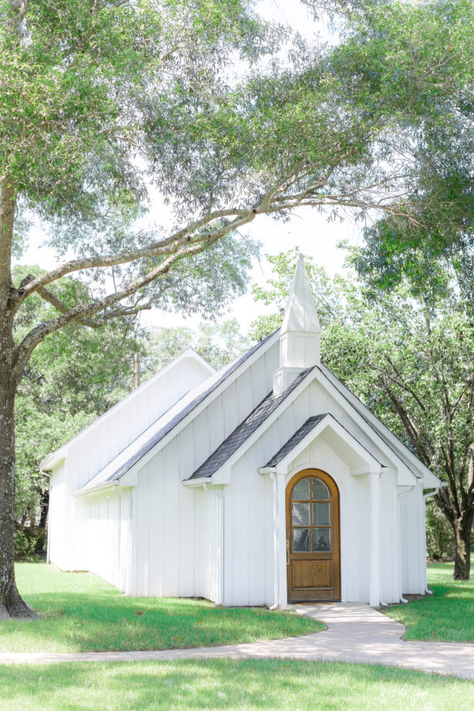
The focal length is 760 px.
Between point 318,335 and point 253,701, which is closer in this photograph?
point 253,701

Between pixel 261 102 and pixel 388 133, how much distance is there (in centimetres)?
213

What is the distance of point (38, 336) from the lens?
1325 centimetres

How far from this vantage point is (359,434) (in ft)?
51.0

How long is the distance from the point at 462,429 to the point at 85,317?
10.9 metres

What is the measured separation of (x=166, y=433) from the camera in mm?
15947

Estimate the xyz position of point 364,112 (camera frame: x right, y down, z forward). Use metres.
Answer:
(2.02, -3.82, 12.04)

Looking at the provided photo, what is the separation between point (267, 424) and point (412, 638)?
528 centimetres

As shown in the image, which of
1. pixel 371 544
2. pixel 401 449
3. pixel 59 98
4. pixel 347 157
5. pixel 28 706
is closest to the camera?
pixel 28 706

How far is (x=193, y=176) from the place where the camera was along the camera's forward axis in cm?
1279

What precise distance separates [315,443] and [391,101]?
21.7 feet

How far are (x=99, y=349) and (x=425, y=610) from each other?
28.7 ft

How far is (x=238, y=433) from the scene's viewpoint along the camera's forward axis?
52.5ft

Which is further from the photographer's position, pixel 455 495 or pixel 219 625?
pixel 455 495

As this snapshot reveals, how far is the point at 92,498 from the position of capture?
22.4 metres

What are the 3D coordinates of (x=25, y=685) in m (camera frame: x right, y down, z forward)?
(-2.15, 3.36, 7.71)

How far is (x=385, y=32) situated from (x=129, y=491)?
398 inches

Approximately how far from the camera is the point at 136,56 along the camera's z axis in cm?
1095

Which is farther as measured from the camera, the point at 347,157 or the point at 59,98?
the point at 347,157

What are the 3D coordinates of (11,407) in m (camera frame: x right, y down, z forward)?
(-3.82, 0.88, 12.91)

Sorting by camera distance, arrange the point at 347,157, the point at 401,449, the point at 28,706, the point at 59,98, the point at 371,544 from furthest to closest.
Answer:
the point at 401,449 → the point at 371,544 → the point at 347,157 → the point at 59,98 → the point at 28,706

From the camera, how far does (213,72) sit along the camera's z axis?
41.8ft

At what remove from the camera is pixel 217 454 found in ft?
51.9
